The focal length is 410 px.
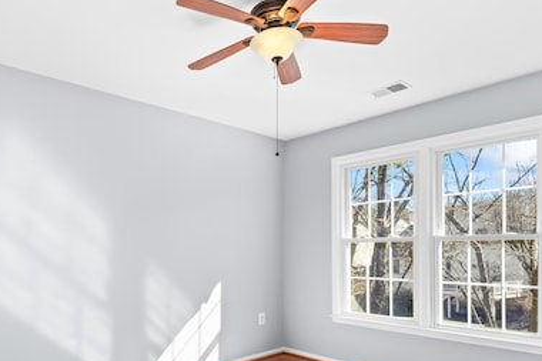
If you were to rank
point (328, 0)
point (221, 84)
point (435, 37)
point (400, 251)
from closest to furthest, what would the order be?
point (328, 0) → point (435, 37) → point (221, 84) → point (400, 251)

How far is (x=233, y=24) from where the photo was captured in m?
2.52

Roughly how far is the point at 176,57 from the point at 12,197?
151 cm

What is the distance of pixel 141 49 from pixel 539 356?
357cm

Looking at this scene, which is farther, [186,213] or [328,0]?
[186,213]

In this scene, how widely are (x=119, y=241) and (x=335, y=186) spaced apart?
2.34m

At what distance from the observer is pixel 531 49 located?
3.08 meters

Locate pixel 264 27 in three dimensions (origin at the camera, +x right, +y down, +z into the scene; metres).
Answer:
(-0.05, -0.75, 2.15)

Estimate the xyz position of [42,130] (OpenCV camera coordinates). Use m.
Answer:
(-1.72, -0.37, 2.94)

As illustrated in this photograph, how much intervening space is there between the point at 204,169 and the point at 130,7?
2.02 m

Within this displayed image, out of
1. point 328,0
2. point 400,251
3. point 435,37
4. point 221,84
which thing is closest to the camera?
point 328,0

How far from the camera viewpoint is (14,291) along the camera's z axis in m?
2.62

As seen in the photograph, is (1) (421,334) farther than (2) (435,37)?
Yes

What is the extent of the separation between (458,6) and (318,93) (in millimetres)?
1322

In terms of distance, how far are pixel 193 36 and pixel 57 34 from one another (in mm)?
839

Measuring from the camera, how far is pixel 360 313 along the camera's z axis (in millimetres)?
4272

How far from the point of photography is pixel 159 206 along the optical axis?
3.65 m

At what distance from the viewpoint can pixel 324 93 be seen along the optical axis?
3.67m

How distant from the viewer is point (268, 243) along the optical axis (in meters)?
4.75

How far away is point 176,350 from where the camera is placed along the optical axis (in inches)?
142

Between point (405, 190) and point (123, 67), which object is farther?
point (405, 190)

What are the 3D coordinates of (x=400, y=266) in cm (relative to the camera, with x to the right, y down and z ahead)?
(122, 84, 409)

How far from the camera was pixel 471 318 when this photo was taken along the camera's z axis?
3598 millimetres
